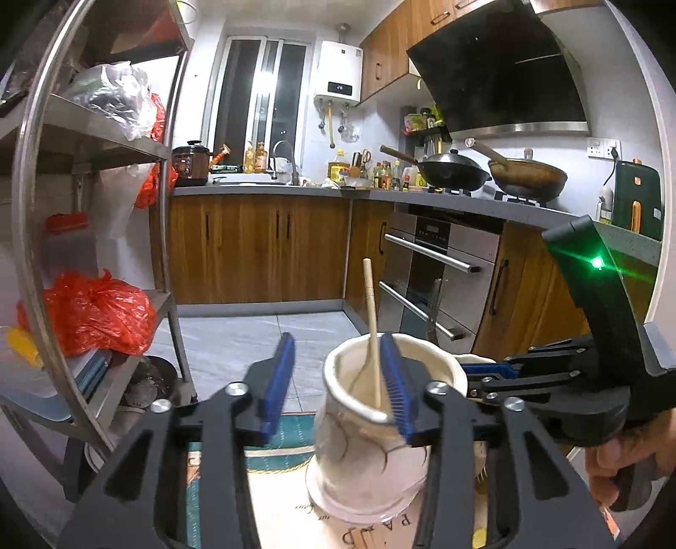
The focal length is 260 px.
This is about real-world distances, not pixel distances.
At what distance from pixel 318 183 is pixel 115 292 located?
67.60 inches

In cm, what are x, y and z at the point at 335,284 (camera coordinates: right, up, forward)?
(0.5, -4.6, 166.1)

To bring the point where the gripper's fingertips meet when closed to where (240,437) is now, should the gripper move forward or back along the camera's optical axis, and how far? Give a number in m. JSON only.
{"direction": "back", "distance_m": 0.067}

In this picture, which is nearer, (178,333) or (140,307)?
(140,307)

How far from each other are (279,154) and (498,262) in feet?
5.91

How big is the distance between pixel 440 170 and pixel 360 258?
641mm

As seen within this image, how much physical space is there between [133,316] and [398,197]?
3.144ft

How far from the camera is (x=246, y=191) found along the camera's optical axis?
1303 millimetres

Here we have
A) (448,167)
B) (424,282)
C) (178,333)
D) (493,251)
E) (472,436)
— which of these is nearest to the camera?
(472,436)

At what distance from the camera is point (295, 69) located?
1.71 metres

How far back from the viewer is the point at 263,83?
1.68 meters

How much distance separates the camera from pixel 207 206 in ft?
4.17

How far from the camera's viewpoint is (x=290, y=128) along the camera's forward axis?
1884 millimetres

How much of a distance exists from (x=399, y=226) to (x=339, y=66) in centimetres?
153.5

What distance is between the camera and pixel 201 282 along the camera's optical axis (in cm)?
139.4

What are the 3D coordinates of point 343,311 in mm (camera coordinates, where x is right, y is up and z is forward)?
(59, -225, 1716)

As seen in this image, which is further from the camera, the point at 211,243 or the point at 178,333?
the point at 211,243

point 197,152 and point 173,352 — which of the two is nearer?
point 173,352

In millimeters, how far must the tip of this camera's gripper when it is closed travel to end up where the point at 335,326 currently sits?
1428

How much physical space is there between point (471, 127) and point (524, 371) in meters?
1.44

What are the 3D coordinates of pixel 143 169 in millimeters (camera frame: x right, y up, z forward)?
(-569, 320, 572)

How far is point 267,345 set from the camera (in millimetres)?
1288

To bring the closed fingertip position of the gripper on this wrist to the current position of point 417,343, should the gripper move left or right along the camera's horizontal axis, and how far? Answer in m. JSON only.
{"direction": "right", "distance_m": 0.057}

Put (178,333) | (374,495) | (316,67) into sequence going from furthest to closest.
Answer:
(316,67)
(178,333)
(374,495)

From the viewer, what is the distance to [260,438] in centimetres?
6.5

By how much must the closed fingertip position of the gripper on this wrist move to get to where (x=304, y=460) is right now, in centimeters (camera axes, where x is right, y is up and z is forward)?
(-3.0, -14.6, 7.7)

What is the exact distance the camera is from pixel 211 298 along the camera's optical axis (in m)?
1.44
